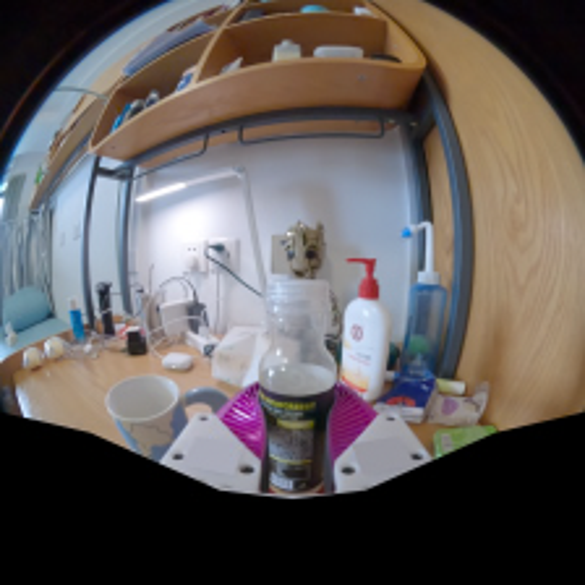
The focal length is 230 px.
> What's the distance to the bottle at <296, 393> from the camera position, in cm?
10.1
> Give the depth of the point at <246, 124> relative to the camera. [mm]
378
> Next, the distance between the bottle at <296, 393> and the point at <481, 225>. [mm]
335
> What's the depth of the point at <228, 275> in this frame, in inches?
22.3
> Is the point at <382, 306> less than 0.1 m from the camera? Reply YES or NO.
NO
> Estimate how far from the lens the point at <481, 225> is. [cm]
23.3
